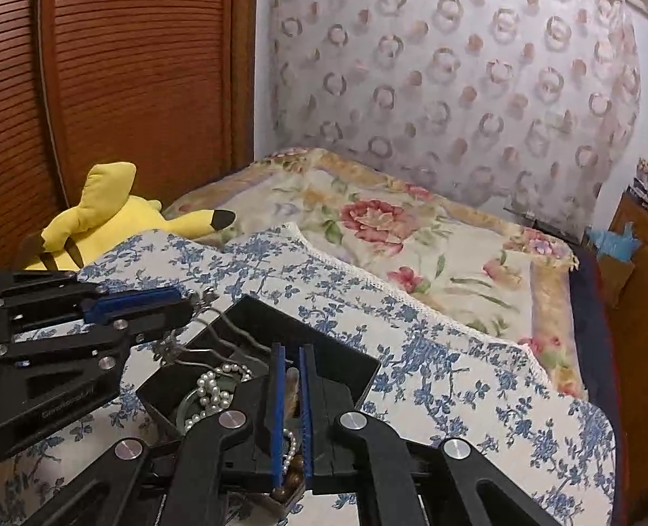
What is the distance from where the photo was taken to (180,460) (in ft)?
0.191

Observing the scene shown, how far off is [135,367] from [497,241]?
1.150m

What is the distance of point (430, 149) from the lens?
1841mm

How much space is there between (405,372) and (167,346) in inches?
8.38

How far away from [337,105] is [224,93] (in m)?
0.983

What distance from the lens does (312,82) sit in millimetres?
1892

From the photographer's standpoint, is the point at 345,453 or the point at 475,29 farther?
the point at 475,29

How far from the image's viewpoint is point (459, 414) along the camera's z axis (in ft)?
0.853

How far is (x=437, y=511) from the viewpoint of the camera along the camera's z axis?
2.23 inches

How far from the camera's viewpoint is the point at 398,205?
1192 millimetres

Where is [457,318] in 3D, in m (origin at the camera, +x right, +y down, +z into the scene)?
(0.327, 0.131, 0.757)

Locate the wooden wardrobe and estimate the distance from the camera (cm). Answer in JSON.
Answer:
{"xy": [78, 99], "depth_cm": 59.3}

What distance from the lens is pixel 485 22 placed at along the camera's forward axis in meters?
1.288

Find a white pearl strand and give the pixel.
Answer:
(213, 389)

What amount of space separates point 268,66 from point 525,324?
2080 mm

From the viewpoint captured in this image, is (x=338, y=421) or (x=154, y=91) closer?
(x=338, y=421)

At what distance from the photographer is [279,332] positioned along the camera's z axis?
26.9 cm

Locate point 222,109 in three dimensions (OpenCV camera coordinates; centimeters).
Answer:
(-38.3, -60.1, 114.7)

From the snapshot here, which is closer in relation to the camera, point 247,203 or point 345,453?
point 345,453
